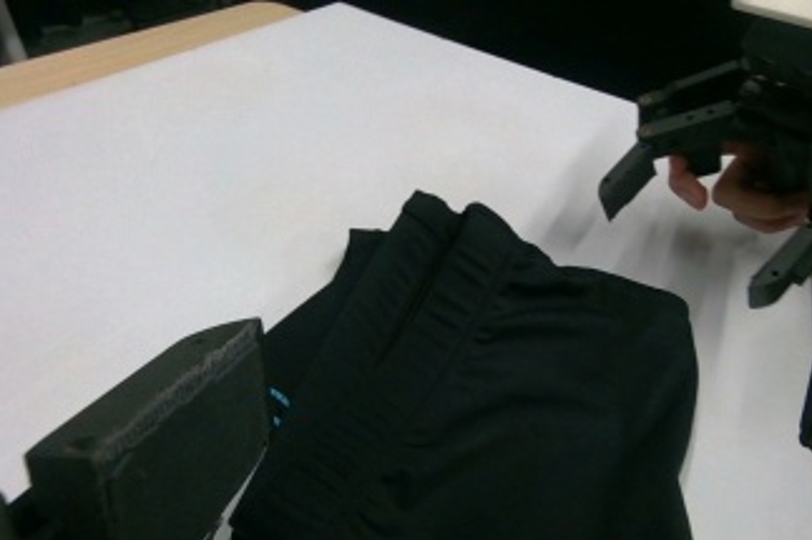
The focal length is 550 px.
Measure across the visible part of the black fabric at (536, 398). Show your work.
Physical size ≈ 16.9 cm
Opposite edges: (292, 398), (692, 398)
Apparent size = 692 - 292 = 400 px
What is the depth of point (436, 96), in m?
0.45
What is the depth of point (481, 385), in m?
0.23
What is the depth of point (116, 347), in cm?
23.0
